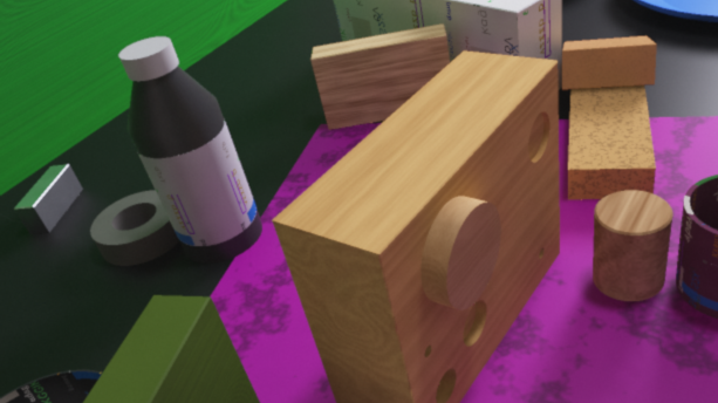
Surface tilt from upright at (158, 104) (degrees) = 29
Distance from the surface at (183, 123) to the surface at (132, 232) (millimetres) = 109
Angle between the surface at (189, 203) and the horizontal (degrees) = 90
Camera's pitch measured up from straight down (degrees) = 56
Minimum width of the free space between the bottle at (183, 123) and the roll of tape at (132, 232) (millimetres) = 4
